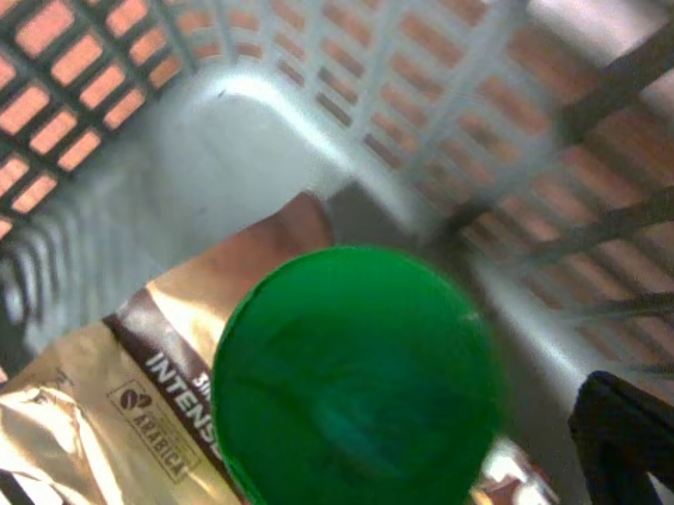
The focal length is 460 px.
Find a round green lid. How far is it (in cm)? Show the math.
Position in the image: (355, 393)
Opposite edges: (214, 376), (499, 376)
Span in pixels = 499 - 214 = 285 px
Real span ≈ 6.7 cm
Depth = focal length · real span / span in pixels = 460 · 6.7 / 285 = 10.8 cm
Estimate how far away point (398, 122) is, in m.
0.216
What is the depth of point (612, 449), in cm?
8.5
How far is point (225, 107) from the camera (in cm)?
28.5
